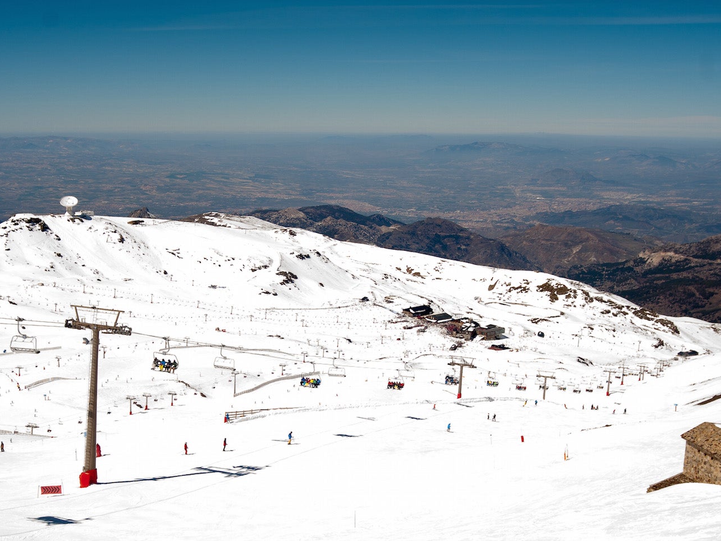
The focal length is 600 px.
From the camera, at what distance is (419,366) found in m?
80.0

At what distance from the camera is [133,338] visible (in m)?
72.9

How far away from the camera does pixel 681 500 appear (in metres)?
17.3

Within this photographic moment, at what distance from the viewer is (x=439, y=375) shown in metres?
75.4

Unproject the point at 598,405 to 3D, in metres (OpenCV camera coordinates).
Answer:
(23.44, 13.45, 61.48)

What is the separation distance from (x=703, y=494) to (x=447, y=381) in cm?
5106

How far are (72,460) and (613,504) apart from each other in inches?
1130

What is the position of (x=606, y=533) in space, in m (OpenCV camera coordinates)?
(6.17, 6.65, 15.67)

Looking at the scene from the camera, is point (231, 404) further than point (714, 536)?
Yes

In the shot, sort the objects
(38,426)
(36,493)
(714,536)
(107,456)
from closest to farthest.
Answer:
(714,536) → (36,493) → (107,456) → (38,426)

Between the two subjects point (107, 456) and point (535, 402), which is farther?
point (535, 402)

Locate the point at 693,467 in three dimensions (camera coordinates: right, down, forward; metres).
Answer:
(9.91, 5.89, 18.75)

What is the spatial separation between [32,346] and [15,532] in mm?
46898

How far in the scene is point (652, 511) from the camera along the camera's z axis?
16779mm

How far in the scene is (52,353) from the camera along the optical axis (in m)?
61.0

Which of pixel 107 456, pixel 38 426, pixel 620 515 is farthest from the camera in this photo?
pixel 38 426

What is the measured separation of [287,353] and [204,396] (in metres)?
24.5

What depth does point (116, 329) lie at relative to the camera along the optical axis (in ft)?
94.1

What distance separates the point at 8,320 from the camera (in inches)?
2935

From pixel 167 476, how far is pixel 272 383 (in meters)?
31.1

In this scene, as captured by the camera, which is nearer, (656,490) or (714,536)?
(714,536)

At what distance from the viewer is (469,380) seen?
243ft

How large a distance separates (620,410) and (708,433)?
143 feet
